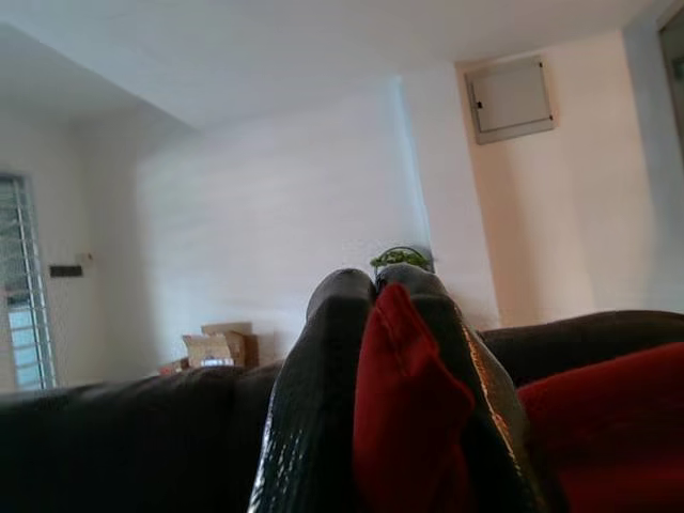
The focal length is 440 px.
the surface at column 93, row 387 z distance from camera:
775 millimetres.
